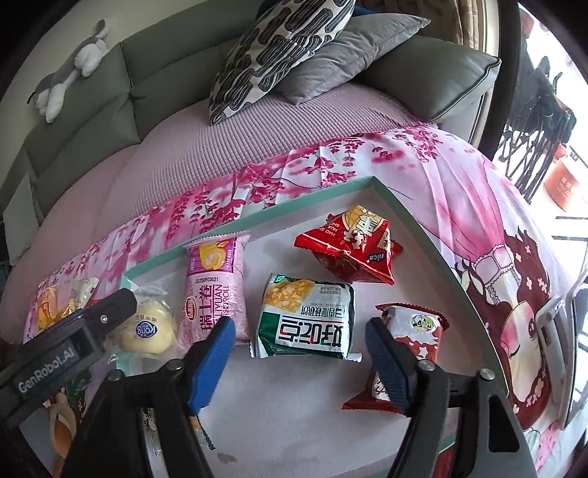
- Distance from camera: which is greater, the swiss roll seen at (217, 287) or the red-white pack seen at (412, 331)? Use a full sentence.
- Measured from the camera, the farther of the swiss roll seen at (217, 287) and the red-white pack seen at (412, 331) is the swiss roll.
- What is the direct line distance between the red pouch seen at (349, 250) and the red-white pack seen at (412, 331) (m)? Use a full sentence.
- Between the red pouch seen at (349, 250) and the red-white pack seen at (412, 331), the distance is 0.069 m.
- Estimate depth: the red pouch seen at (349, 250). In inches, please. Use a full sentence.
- In this image, the depth of the red pouch seen at (349, 250) is roughly 5.8 in.
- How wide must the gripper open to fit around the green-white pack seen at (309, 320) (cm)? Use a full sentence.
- The green-white pack seen at (309, 320) measures 6.3 cm across.
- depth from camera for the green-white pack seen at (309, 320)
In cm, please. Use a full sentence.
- The camera is separated from the green-white pack seen at (309, 320) by 14.5 cm.
